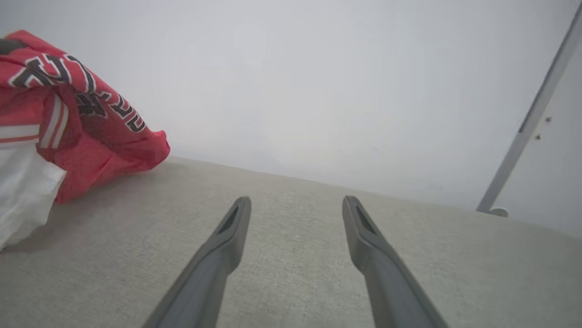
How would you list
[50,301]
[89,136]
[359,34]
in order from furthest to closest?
1. [359,34]
2. [89,136]
3. [50,301]

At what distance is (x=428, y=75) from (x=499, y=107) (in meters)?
0.14

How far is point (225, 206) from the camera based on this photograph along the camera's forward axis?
29.9 centimetres

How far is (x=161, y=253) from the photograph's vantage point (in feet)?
0.76

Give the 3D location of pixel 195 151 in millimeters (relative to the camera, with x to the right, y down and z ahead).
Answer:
(-252, -32, 600)

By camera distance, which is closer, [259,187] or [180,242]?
[180,242]

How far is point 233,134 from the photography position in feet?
1.80

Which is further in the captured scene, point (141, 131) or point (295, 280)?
point (141, 131)

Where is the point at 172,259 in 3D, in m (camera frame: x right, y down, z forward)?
(-0.119, 0.097, 0.224)

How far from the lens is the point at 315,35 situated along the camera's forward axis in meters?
0.42

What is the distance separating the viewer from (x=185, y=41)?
0.48m

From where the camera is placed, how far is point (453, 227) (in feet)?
0.96

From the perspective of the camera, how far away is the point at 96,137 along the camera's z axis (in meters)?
0.28

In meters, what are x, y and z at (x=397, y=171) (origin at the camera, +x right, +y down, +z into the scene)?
(0.235, 0.019, 0.488)

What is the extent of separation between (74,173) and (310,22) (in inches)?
16.92

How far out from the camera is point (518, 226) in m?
0.31

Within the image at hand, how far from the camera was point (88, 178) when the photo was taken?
0.910ft

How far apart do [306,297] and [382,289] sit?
15.7 centimetres

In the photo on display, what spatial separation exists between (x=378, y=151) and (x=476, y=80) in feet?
0.68

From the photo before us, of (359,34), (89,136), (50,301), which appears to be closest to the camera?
(50,301)

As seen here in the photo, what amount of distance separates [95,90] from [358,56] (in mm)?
398

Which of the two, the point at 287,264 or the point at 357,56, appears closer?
the point at 287,264

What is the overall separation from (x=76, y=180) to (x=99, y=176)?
2.7cm
